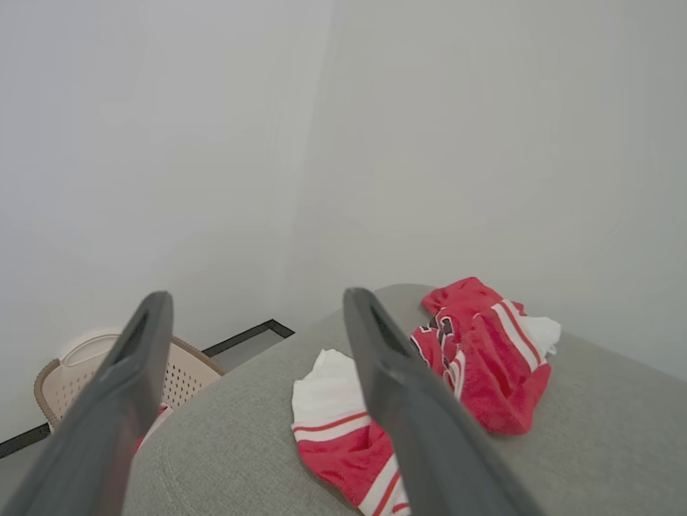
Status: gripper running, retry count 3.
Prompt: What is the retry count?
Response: The retry count is 3.

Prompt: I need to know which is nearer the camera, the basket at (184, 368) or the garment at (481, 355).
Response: the garment

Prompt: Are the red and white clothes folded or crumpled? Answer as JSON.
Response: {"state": "crumpled"}

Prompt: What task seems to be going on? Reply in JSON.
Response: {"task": "picking up laundry and putting it in a basket"}

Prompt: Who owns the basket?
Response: The photo can't show who owns the basket.

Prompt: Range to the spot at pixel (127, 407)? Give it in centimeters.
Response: approx. 6.8 centimeters

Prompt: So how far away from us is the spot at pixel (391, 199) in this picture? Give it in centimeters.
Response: approx. 82.4 centimeters

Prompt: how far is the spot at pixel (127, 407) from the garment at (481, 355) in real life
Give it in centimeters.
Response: approx. 29.3 centimeters

